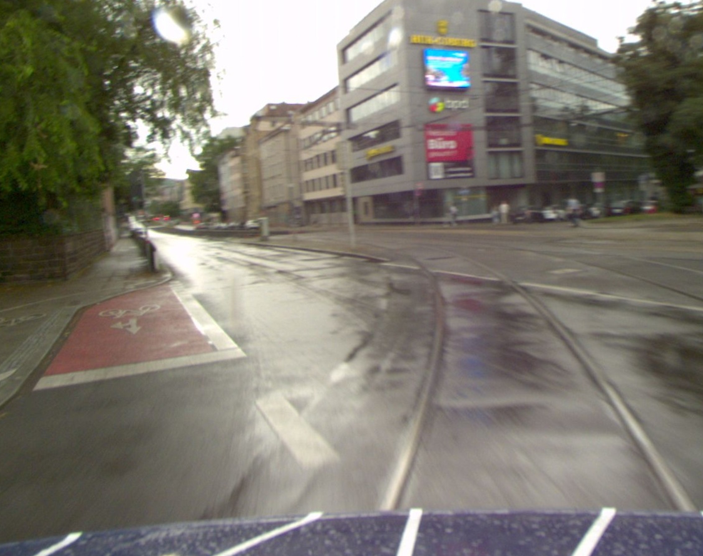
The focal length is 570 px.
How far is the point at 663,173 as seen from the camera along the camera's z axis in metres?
33.2

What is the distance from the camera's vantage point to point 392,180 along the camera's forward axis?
49036 mm

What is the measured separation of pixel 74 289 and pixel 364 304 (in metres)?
9.77

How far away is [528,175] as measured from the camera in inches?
1915

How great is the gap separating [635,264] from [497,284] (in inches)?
177

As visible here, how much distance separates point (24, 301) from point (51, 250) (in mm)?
3691

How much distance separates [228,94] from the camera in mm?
18334

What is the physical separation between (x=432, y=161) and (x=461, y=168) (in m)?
2.79

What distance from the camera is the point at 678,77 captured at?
29.5m

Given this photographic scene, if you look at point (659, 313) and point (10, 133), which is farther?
point (10, 133)

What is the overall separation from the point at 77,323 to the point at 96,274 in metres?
10.2

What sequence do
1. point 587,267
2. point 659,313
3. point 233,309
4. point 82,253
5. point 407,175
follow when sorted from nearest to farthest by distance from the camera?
point 659,313 < point 233,309 < point 587,267 < point 82,253 < point 407,175

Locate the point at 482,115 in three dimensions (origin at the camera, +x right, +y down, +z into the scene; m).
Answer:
(11.40, -13.83, 46.50)

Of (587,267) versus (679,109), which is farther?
(679,109)

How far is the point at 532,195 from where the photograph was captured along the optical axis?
189 feet

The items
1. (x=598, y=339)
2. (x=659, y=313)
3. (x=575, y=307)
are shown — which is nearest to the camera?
(x=598, y=339)

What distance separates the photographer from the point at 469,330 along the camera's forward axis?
7.94 meters

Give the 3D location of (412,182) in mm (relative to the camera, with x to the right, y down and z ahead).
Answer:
(5247, -7735, 45343)

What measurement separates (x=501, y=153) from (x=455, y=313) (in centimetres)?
4238

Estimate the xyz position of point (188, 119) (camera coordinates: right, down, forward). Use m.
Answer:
(-5.86, -5.88, 21.44)

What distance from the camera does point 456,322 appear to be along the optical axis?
8.47 m

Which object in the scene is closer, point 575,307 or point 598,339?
point 598,339

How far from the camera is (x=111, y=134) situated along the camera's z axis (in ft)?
73.2
